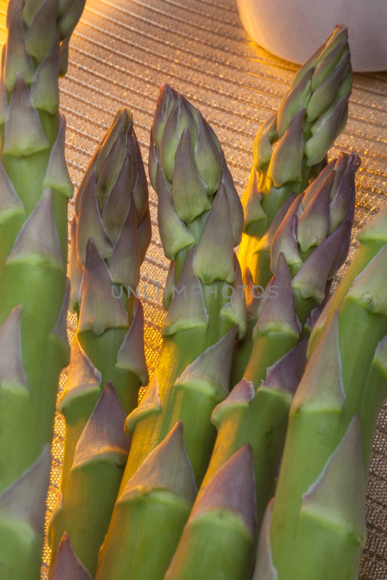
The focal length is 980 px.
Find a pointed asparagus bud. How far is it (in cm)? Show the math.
Pixel: (343, 488)
Edge pixels: (334, 527), (355, 414)
Apparent span = √((355 − 334)² + (527 − 414)²) = 115 px
Physical span ≈ 1.7 cm
Depth = focal length × physical span ÷ apparent span = 980 × 1.7 ÷ 115 = 14.5 cm
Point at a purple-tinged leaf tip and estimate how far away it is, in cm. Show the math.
Pixel: (231, 490)
Edge pixels: (224, 510), (249, 445)
Apparent span = √((249 − 224)² + (510 − 445)²) = 70 px
Physical span ≈ 1.0 cm
Depth = focal length × physical span ÷ apparent span = 980 × 1.0 ÷ 70 = 14.0 cm
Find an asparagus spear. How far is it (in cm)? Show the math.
Pixel: (191, 297)
Edge pixels: (156, 565), (201, 116)
Apparent span = √((201 − 156)² + (565 − 116)²) = 451 px
Physical span ≈ 8.1 cm
Depth = focal length × physical span ÷ apparent span = 980 × 8.1 ÷ 451 = 17.6 cm
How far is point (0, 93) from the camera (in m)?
0.185
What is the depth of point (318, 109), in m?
0.220
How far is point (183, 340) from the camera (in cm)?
17.4
